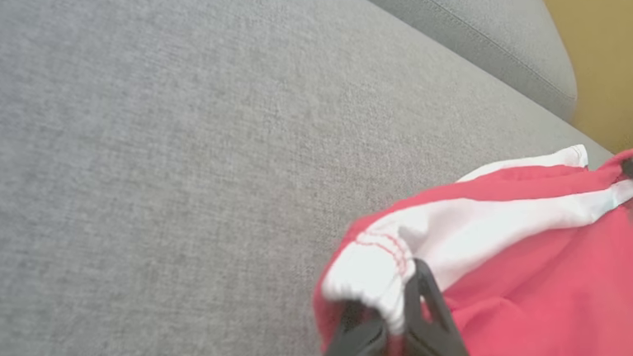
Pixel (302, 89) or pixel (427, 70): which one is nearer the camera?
pixel (302, 89)
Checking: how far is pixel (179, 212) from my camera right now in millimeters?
134
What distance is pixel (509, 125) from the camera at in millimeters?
290
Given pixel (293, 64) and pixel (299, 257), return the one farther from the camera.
pixel (293, 64)
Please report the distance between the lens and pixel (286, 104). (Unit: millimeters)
184
